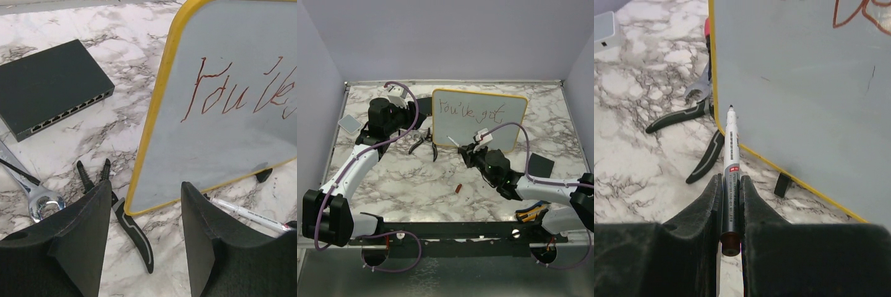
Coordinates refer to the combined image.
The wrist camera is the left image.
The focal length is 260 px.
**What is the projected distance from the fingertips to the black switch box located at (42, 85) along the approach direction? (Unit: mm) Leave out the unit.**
224

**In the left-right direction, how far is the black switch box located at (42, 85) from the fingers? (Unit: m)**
left 0.153

